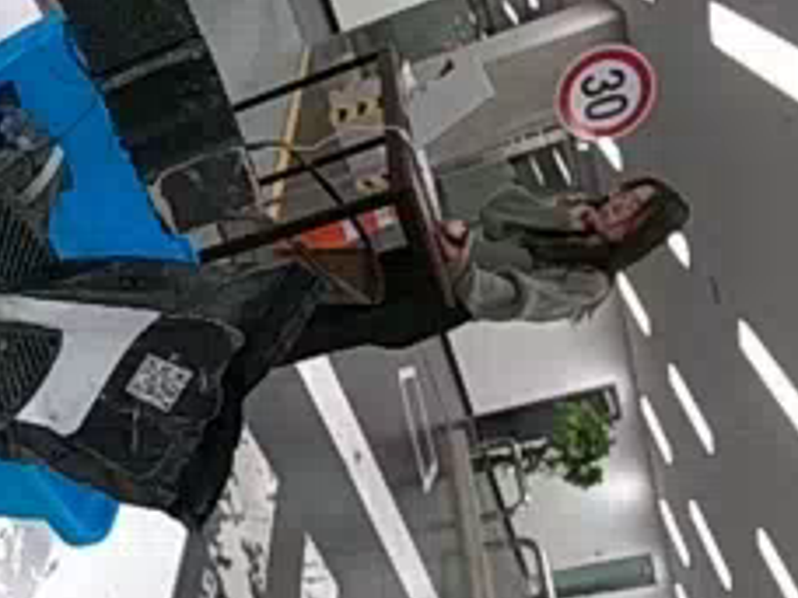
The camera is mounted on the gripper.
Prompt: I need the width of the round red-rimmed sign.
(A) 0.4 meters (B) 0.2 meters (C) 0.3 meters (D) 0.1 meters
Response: A

